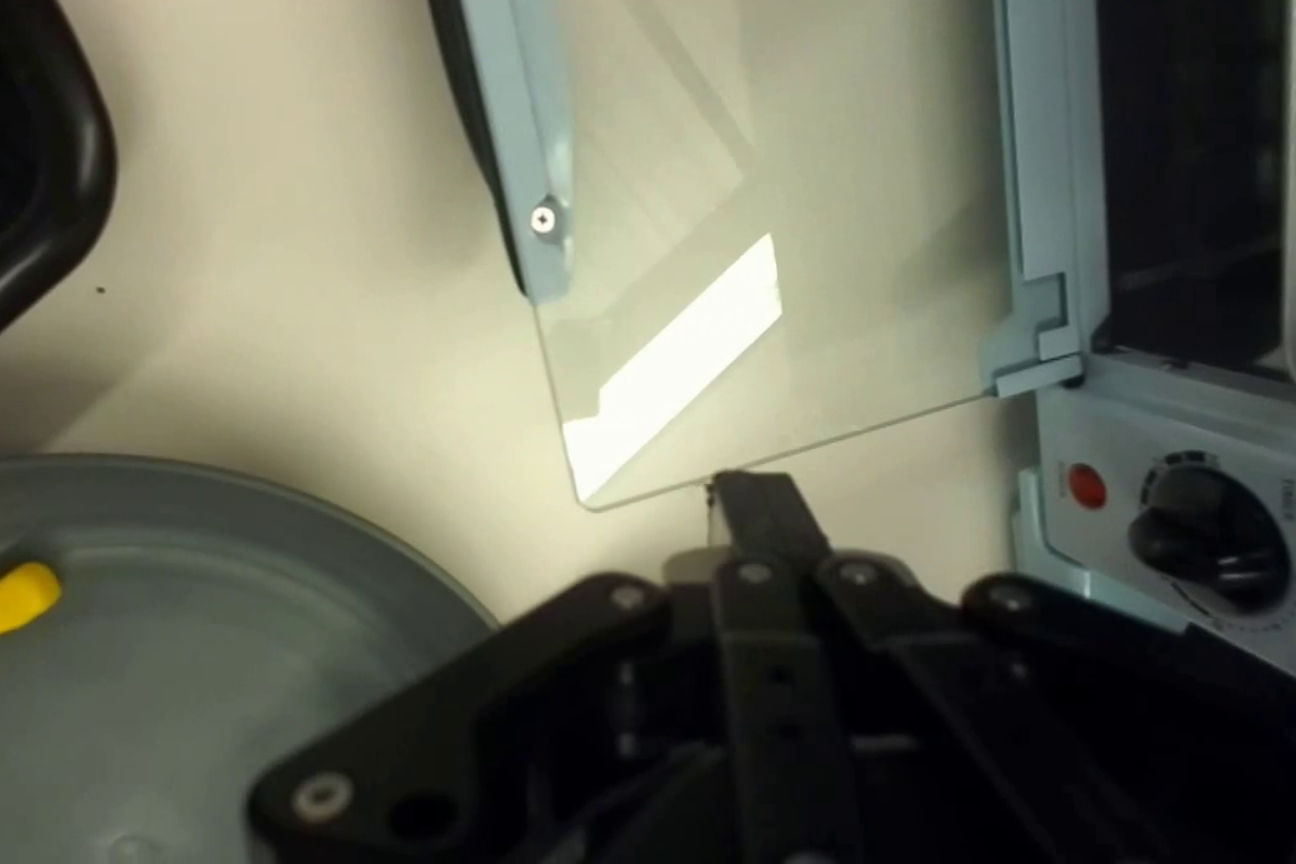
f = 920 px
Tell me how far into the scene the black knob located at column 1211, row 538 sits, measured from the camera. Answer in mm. Somewhere near 218 millimetres.
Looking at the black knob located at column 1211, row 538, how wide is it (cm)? 3.6 centimetres or so.
